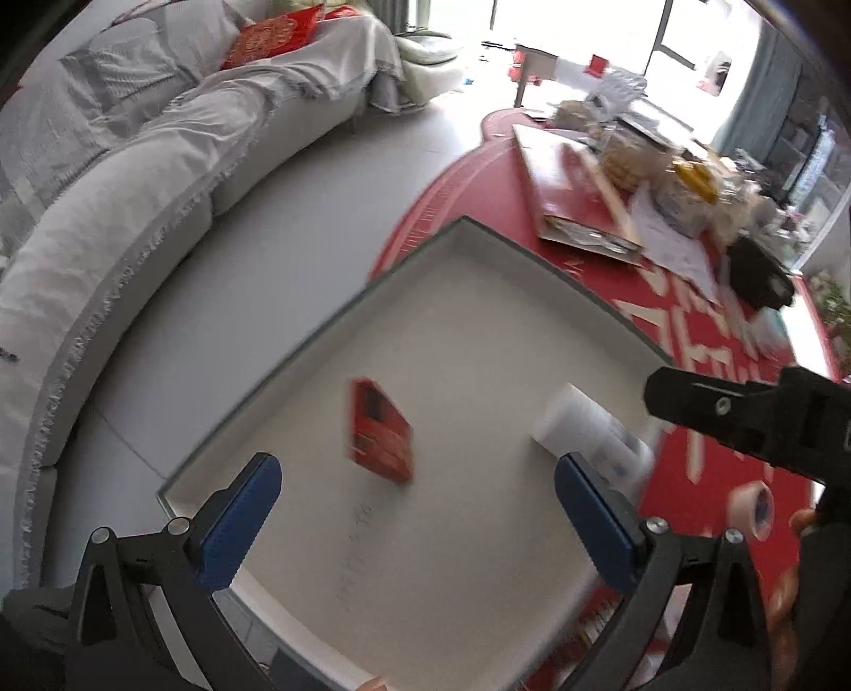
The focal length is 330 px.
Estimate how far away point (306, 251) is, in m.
0.87
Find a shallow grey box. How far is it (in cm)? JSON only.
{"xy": [463, 224], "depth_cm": 24.6}
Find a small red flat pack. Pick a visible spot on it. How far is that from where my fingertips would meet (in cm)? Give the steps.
Where the fingertips would meet: at (417, 447), depth ≈ 13.1 cm
Small red flat pack: at (381, 431), depth ≈ 13.6 cm
Ahead = object depth - fingertip depth = 13.6 - 13.1 = 0.5 cm
Right of the fingertips ≈ -1.5 cm
Down from the fingertips ≈ -0.6 cm
Straight-line distance = sqrt(ahead^2 + right^2 + down^2) = sqrt(0.5^2 + (-1.5)^2 + (-0.6)^2) = 1.7 cm
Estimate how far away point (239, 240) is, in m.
0.87
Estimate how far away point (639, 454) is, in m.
0.15
